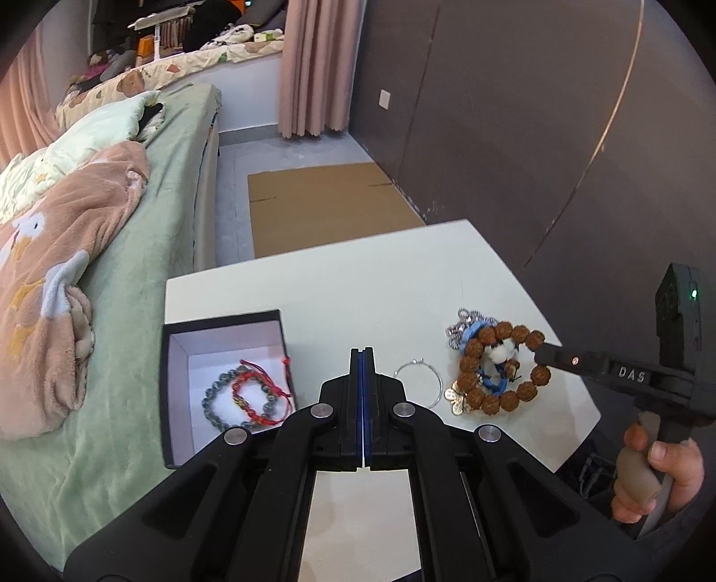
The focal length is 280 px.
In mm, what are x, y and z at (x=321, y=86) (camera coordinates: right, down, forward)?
(-203, -1114, 1223)

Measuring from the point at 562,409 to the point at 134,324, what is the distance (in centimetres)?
51.4

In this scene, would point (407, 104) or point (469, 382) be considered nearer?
point (469, 382)

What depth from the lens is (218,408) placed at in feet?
0.68

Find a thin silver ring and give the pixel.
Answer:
(420,381)

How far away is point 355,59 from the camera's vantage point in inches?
48.90

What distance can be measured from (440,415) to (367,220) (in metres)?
0.95

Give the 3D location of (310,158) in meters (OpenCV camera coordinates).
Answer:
(-0.261, -0.703, 1.380)

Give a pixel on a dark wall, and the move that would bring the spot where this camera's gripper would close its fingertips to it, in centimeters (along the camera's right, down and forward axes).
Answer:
[537,134], offset (47.1, -43.8, 39.9)

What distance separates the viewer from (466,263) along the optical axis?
1.180ft

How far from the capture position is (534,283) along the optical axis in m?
0.67

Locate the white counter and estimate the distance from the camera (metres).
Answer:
(358,286), 0.314 metres

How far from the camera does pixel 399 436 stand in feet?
0.24

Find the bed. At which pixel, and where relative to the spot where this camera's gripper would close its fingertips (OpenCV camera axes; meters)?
[134,313], offset (-0.270, -0.003, 0.119)

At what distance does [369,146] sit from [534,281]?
3.854 ft

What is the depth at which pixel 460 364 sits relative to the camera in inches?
9.89

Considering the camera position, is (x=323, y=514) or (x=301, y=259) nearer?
(x=323, y=514)

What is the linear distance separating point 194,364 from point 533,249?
0.80 m

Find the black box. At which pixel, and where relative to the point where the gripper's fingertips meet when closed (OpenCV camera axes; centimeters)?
[178, 358], offset (-15.9, 2.8, 7.0)

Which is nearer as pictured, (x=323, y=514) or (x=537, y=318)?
(x=323, y=514)

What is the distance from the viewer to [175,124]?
0.61 m

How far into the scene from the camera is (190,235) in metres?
0.46
